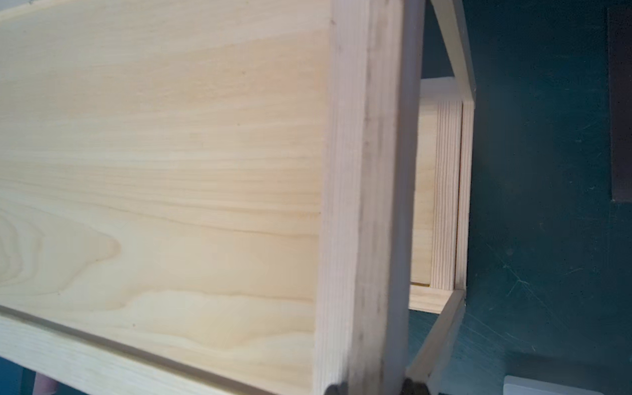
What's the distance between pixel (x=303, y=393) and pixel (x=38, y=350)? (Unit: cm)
approx. 13.6 cm
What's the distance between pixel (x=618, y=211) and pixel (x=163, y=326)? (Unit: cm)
approx. 30.1 cm
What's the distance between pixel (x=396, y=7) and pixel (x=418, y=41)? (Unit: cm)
approx. 1.1 cm
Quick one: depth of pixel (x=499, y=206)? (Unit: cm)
approx. 26.6 cm
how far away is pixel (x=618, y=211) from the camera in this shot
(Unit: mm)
approx. 225 mm
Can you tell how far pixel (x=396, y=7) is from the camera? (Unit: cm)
approx. 8.4 cm
